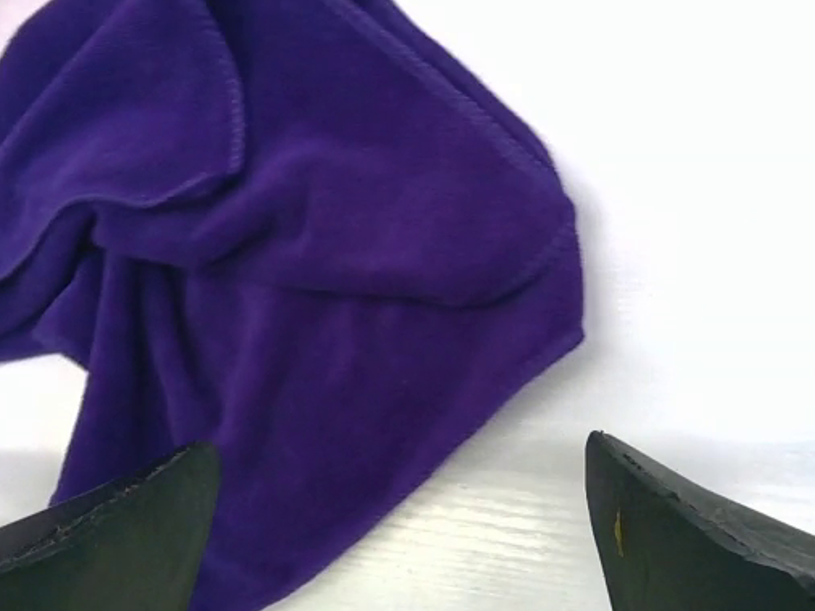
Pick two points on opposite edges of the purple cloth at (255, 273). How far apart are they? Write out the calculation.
Physical span ~ 25.6 cm
Opposite edges: (32, 16), (430, 475)
Apparent span = sqrt((430 - 32)**2 + (475 - 16)**2) = 608 px
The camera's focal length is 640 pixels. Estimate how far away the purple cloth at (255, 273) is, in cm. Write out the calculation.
Depth = focal length * physical span / apparent span = 640 * 25.6 / 608 = 26.9 cm
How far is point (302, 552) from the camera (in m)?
0.265
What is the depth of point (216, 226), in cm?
24.1
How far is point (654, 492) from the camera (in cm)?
10.6
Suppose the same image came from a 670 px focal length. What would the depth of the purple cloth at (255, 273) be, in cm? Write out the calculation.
Depth = focal length * physical span / apparent span = 670 * 25.6 / 608 = 28.2 cm
